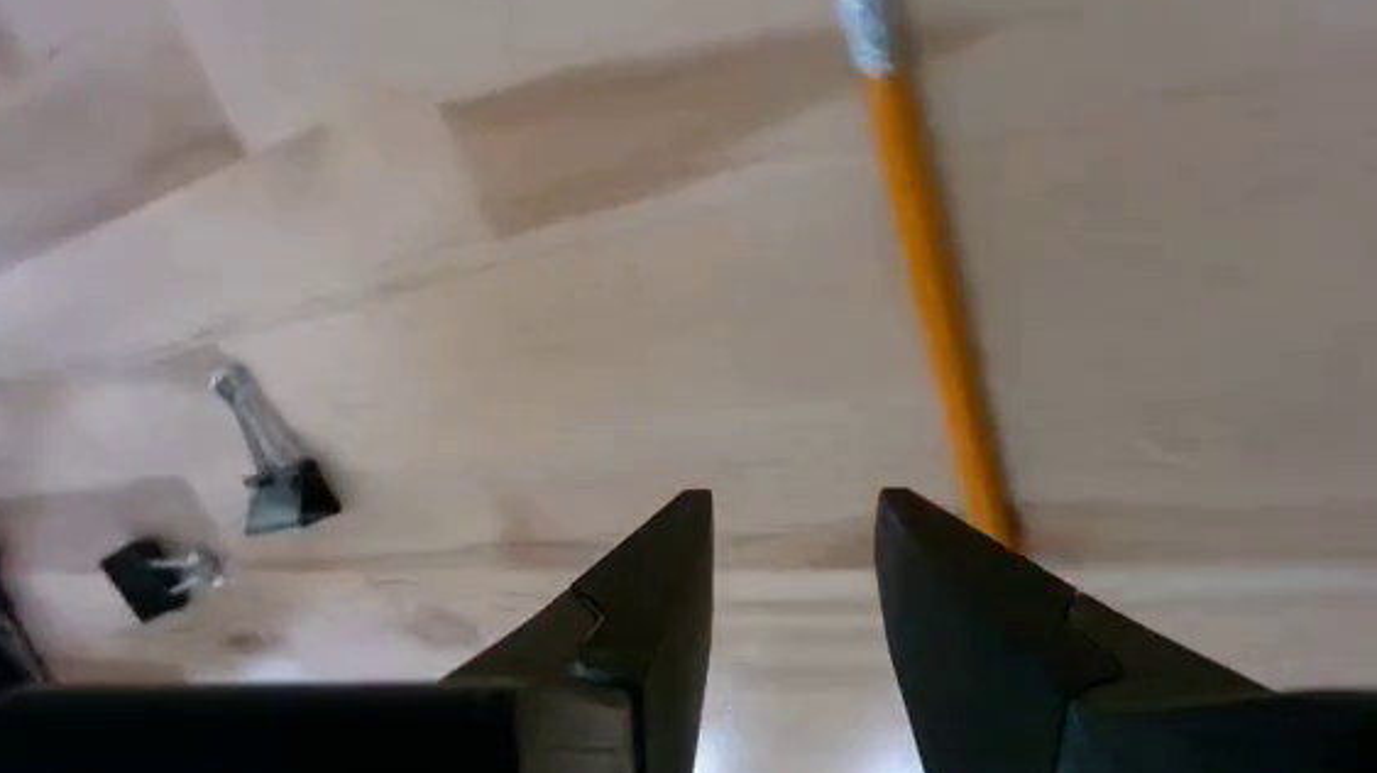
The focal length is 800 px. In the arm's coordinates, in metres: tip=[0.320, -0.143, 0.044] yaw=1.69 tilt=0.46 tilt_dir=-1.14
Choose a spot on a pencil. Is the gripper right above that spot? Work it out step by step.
Pencil: pixel (928, 292)
Where the gripper would land: (918, 361)
Gap right in the image ~ 0.001 m
Gap up in the image ~ 0.015 m
Image right, in the arm's axes = (cos(yaw), sin(yaw)) = (cos(1.69), sin(1.69)) = (-0.119, 0.993)
Image up, in the arm's axes = (-sin(yaw), cos(yaw)) = (-0.993, -0.119)
Move = gap right * image right + gap up * image up = 0.001 * (-0.119, 0.993) + 0.015 * (-0.993, -0.119) = (-0.015, -0.001) m
Goal = tip + move = (0.320, -0.143) + (-0.015, -0.001) = (0.305, -0.144) m
Length of the move = sqrt((-0.015)**2 + (-0.001)**2) = 0.015 m
Lined up (within 0.02 m)? 0.015 < 0.02, so yes
